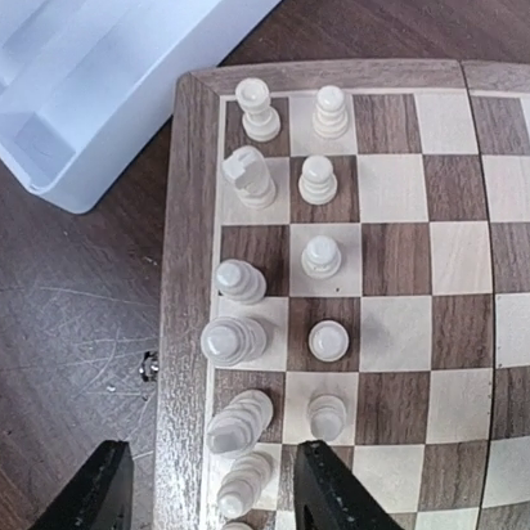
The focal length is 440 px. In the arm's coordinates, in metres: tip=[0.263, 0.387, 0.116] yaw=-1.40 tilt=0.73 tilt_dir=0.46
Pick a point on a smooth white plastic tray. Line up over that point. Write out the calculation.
Smooth white plastic tray: pixel (63, 31)
Going straight down, the gripper lands at: (238, 440)
Error right in the picture ≈ -0.104 m
Error up in the picture ≈ 0.209 m
Picture right, in the arm's axes = (cos(yaw), sin(yaw)) = (cos(-1.40), sin(-1.40)) = (0.170, -0.985)
Picture up, in the arm's axes = (-sin(yaw), cos(yaw)) = (0.985, 0.170)
Move = error right · picture right + error up · picture up = -0.104 · (0.170, -0.985) + 0.209 · (0.985, 0.170) = (0.188, 0.138) m
New position = tip + move = (0.263, 0.387) + (0.188, 0.138) = (0.451, 0.525) m
Length of the move = √(0.188² + 0.138²) = 0.233 m
Lined up already (within 0.02 m)? 0.233 ≥ 0.02, so no
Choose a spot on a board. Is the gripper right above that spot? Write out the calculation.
Board: pixel (466, 218)
Going straight down, the gripper lands at: (238, 440)
Error right in the picture ≈ 0.092 m
Error up in the picture ≈ 0.075 m
Picture right, in the arm's axes = (cos(yaw), sin(yaw)) = (cos(-1.40), sin(-1.40)) = (0.170, -0.985)
Picture up, in the arm's axes = (-sin(yaw), cos(yaw)) = (0.985, 0.170)
Move = error right · picture right + error up · picture up = 0.092 · (0.170, -0.985) + 0.075 · (0.985, 0.170) = (0.090, -0.078) m
New position = tip + move = (0.263, 0.387) + (0.090, -0.078) = (0.353, 0.309) m
Length of the move = √(0.090² + (-0.078)²) = 0.119 m
Lined up (within 0.02 m)? 0.119 ≥ 0.02, so no
